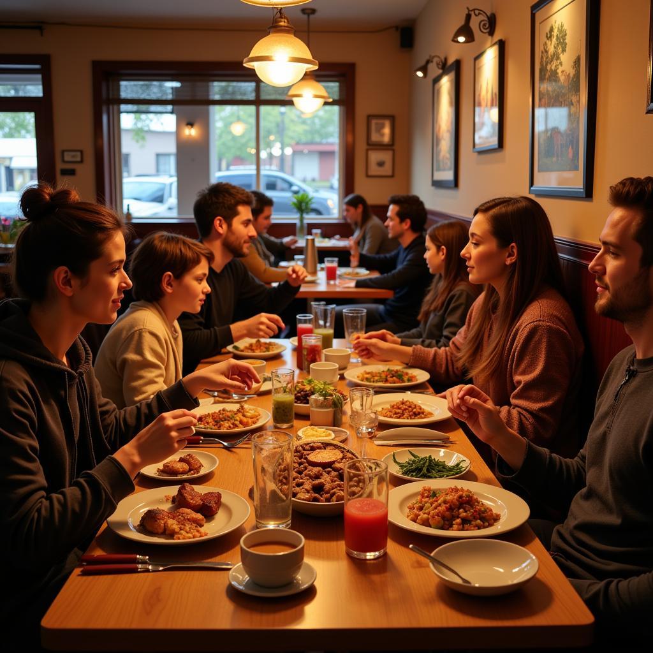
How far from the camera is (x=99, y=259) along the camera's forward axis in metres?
1.65

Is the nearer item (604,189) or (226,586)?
(226,586)

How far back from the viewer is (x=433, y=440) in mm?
1914

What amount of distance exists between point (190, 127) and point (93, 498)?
25.8ft

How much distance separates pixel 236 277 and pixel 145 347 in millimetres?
1520

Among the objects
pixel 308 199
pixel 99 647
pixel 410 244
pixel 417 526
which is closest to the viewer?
pixel 99 647

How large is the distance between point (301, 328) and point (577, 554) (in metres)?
1.53

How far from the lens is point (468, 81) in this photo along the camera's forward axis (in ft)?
16.9

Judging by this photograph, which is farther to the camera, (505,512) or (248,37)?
(248,37)

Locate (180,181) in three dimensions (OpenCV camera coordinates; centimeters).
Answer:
(-179, -178, 882)

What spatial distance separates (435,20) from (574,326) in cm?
501

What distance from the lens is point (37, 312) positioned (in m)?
1.61

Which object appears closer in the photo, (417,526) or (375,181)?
(417,526)

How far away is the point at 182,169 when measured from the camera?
8805mm

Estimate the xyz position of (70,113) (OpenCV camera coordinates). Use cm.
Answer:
(-289, -241, 812)

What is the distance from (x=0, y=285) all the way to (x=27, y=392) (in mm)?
1424

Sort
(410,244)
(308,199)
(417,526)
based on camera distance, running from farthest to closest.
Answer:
1. (308,199)
2. (410,244)
3. (417,526)

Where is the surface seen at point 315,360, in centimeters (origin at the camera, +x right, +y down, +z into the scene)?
(-4, 12, 263)

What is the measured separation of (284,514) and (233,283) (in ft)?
7.92

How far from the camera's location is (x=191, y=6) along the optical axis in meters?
7.21

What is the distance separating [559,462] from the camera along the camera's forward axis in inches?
69.9

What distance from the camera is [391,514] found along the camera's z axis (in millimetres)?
1454

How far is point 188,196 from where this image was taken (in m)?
8.84
